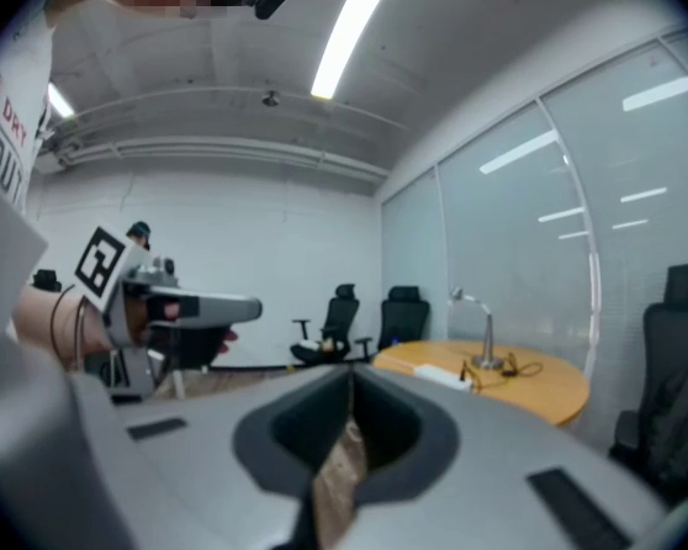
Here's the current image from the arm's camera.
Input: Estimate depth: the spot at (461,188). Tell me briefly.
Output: It's 1.35 metres away.
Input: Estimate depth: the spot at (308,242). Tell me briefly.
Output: It's 2.48 metres away.
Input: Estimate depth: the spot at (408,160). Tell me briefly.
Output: It's 2.03 metres away.
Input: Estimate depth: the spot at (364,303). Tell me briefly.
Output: It's 2.62 metres away.
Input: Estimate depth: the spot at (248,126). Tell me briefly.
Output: It's 2.11 metres away.
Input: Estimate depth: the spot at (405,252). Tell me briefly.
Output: It's 2.10 metres away.
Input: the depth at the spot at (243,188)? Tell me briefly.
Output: About 2.26 metres from the camera.
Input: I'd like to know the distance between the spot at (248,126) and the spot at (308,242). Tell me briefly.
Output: Straight line: 1.99 metres.
